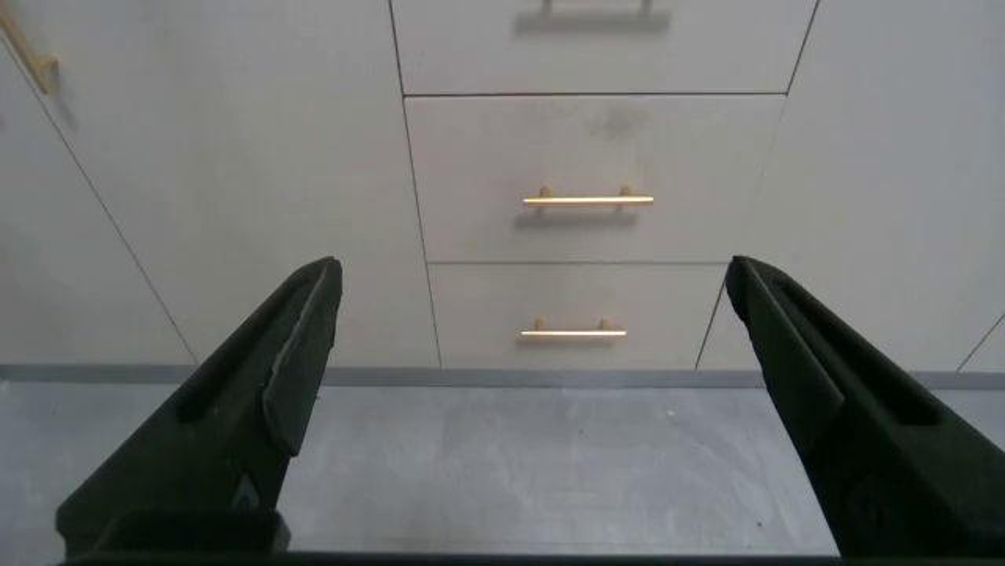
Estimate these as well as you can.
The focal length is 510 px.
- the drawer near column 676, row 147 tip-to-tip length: 40.7 centimetres.
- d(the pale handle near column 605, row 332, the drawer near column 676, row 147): 31.2 centimetres.
